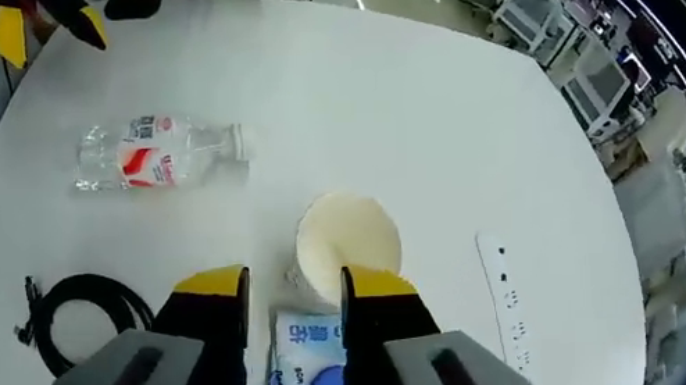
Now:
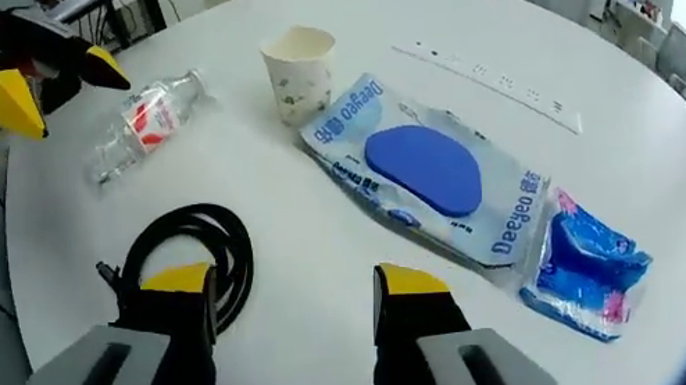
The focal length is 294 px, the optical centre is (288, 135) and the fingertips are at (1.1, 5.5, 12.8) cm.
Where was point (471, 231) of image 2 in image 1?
out of view
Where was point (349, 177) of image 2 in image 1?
out of view
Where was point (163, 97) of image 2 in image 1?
[172, 157]
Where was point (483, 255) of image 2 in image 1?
out of view
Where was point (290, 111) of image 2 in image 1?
[293, 283]
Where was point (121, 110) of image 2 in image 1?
[123, 135]
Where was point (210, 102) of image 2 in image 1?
[241, 171]
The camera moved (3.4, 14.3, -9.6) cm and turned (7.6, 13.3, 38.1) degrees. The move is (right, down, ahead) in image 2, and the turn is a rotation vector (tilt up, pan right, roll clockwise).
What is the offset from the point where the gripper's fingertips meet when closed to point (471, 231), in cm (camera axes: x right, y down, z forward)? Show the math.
Same point in image 1: out of view, so can't triangulate
Estimated depth ≈ 17.3 cm
Right of the camera ≈ 13.1 cm
Down from the camera ≈ 6.9 cm
Offset = (right, down, depth) - fingertips = (13.1, 6.9, 17.3) - (1.1, 5.5, 12.8) = (12.0, 1.4, 4.5) cm
Would the fingertips close on that exact spot? no
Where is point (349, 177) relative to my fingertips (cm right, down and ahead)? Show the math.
Same point in image 1: out of view, so can't triangulate
Estimated depth ≈ 22.9 cm
Right of the camera = (x - centre x) × depth / focal length = (349 - 288) × 22.9 / 294 = 4.8 cm
Down from the camera = (y - centre y) × depth / focal length = (177 - 135) × 22.9 / 294 = 3.3 cm
Offset = (right, down, depth) - fingertips = (4.8, 3.3, 22.9) - (1.1, 5.5, 12.8) = (3.7, -2.2, 10.1) cm
Would the fingertips close on that exact spot? no
